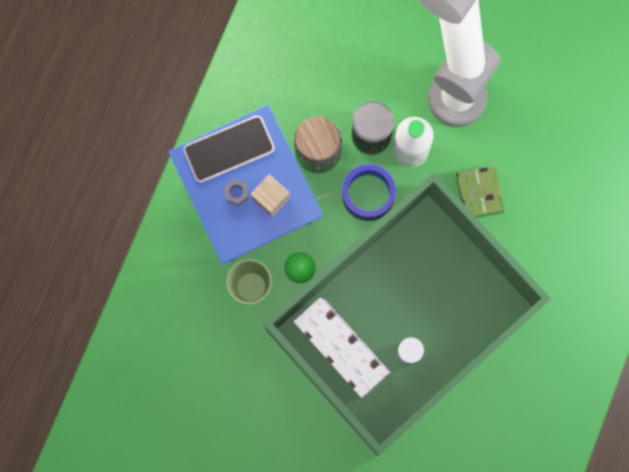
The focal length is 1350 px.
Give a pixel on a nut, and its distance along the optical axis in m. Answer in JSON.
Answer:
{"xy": [231, 187], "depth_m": 2.355}

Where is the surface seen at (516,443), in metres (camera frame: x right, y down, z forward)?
(0.359, 0.370, 2.406)

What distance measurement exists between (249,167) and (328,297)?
281mm

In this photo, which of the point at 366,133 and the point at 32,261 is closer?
the point at 366,133

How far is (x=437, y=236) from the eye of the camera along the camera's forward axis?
2.469 meters

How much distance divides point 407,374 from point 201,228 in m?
0.458

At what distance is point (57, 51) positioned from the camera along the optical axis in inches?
125.03

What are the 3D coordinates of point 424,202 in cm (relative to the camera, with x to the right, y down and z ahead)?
(20.1, -6.2, 248.1)

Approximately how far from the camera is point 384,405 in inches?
95.17

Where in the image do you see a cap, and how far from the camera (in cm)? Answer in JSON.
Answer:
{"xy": [410, 350], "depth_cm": 240.3}

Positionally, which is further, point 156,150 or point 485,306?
point 156,150

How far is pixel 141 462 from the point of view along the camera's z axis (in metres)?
2.407

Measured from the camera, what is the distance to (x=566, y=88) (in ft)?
8.262

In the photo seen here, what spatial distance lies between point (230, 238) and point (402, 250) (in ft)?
1.073

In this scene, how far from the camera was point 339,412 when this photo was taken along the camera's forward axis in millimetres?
2371

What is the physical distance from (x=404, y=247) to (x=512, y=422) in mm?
369

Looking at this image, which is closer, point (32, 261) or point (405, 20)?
point (405, 20)

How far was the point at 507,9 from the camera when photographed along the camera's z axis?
2.546m

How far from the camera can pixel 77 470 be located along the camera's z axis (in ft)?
7.893
